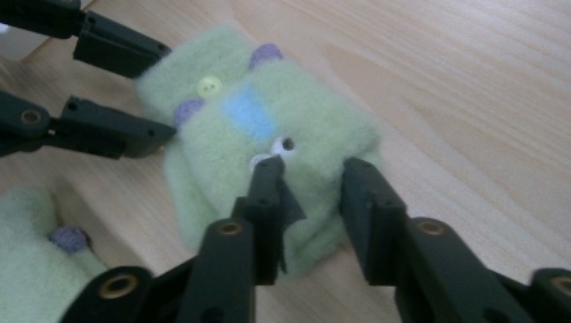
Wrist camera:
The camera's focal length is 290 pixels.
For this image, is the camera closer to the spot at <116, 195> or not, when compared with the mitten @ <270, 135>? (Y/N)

N.

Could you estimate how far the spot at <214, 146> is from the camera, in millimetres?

It's roughly 111 mm from the lens.

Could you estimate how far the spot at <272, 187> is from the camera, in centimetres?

Its depth is about 7.5 cm.

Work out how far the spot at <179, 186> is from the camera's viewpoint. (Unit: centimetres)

That's 11.7 cm.

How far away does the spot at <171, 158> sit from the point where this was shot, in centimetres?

12.5 cm or so.

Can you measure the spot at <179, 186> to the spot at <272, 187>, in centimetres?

Somewhere around 5.8 cm.

